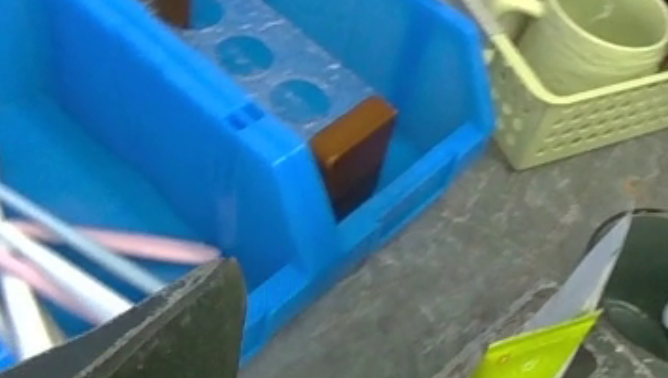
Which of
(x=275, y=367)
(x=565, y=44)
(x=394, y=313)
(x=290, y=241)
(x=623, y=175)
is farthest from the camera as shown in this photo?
(x=623, y=175)

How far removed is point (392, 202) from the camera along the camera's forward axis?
0.45m

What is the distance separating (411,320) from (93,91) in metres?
0.22

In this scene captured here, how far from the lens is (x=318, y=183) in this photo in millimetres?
407

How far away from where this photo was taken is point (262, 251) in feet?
1.45

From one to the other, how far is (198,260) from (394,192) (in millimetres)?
114

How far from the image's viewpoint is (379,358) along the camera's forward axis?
1.502 ft

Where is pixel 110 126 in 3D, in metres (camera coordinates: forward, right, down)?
(0.490, -0.124, -0.036)

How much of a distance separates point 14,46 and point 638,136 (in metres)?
0.42

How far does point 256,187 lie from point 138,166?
0.11 meters

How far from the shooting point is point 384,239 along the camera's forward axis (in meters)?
0.48

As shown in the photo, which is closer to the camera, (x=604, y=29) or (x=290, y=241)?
(x=290, y=241)

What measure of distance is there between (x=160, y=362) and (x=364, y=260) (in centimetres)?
37.8

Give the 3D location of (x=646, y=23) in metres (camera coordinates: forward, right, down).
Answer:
(0.558, 0.225, -0.120)

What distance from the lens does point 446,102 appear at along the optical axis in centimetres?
50.3

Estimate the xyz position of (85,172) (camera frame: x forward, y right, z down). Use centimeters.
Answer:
(50.0, -14.0, -1.0)

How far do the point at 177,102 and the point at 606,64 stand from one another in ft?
0.91

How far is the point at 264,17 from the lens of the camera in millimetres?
503

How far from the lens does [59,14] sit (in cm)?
45.5

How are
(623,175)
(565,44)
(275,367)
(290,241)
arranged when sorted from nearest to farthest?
(290,241) → (275,367) → (565,44) → (623,175)

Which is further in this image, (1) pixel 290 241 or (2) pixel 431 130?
(2) pixel 431 130

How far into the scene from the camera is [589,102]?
0.51m

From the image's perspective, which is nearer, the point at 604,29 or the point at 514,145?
the point at 514,145
